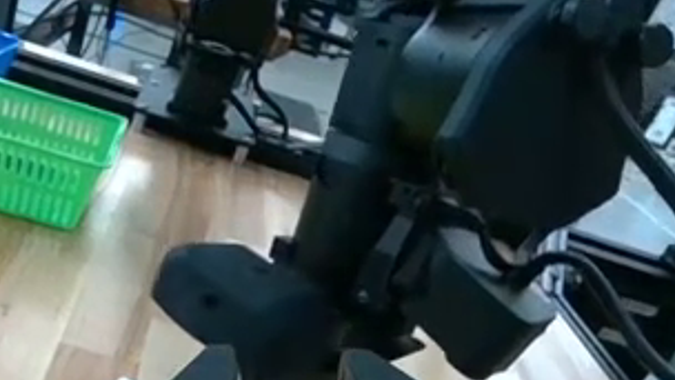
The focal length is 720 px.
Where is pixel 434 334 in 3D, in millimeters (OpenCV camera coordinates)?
(38, 58, 294)

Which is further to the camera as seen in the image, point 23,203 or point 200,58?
point 200,58

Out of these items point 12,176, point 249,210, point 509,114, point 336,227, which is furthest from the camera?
point 249,210

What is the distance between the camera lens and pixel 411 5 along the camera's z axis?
0.957 feet

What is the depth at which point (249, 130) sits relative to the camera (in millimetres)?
764

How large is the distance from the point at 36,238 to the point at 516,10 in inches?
12.86

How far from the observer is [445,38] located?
10.49 inches

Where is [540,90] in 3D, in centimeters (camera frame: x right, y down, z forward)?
(6.1, -3.0, 23.6)

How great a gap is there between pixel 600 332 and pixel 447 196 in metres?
0.61

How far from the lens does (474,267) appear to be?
291 millimetres

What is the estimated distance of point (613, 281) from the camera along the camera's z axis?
82.3 centimetres

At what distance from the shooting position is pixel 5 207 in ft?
1.47

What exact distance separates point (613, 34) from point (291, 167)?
0.54m

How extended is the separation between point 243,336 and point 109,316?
0.573 feet

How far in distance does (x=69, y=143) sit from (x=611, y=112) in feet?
1.39

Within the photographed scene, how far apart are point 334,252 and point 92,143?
313mm

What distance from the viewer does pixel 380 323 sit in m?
0.31

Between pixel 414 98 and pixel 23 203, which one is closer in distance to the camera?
pixel 414 98

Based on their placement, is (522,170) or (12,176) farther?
(12,176)

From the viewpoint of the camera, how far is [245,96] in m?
0.78

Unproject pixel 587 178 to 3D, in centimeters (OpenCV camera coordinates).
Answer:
(7.9, -0.3, 24.6)

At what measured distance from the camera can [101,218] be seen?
49.9cm

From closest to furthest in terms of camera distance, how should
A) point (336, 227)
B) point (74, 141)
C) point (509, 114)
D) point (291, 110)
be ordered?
point (509, 114)
point (336, 227)
point (74, 141)
point (291, 110)
